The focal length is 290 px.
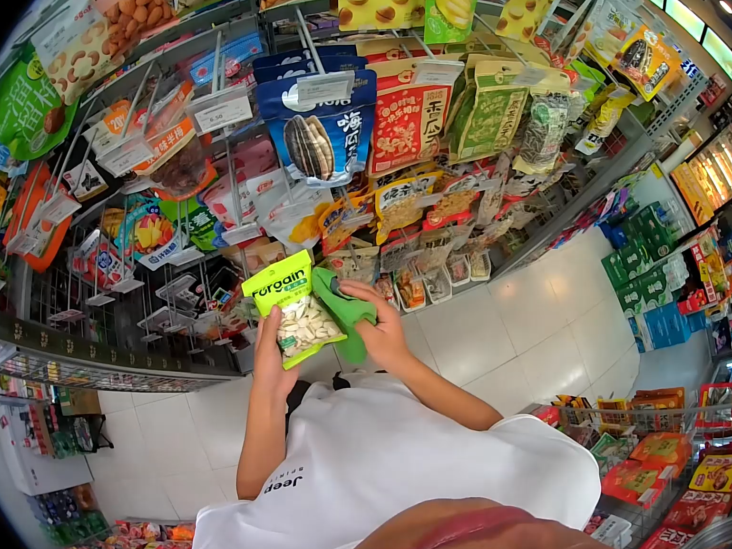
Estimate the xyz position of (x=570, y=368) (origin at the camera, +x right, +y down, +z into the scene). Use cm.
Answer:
(135.4, 62.8, 152.5)

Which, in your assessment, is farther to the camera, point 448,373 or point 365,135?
point 448,373

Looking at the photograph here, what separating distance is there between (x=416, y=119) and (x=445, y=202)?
352 millimetres

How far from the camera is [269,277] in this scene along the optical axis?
38.8cm

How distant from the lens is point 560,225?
1.010 m

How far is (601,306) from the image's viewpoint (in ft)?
5.367

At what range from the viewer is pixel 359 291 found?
15.44 inches

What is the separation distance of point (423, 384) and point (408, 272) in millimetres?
1047

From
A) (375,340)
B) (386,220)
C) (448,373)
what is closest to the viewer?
(375,340)

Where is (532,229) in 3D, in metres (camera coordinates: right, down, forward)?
(0.820, -0.229, 1.269)

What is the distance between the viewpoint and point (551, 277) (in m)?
1.780

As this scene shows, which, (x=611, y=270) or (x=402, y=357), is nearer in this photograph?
(x=402, y=357)

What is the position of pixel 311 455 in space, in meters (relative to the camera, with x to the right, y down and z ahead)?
(-0.066, 0.208, 0.286)

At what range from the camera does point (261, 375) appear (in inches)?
14.54

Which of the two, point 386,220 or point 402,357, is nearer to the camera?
point 402,357

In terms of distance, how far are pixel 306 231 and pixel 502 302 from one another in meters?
1.442

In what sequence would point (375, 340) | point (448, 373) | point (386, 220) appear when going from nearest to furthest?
point (375, 340) → point (386, 220) → point (448, 373)

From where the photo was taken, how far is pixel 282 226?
55.1 centimetres

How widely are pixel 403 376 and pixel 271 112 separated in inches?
15.63

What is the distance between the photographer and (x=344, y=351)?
43.2cm

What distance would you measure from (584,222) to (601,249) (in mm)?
1389

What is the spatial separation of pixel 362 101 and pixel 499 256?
1.504 meters

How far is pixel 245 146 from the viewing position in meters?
0.549
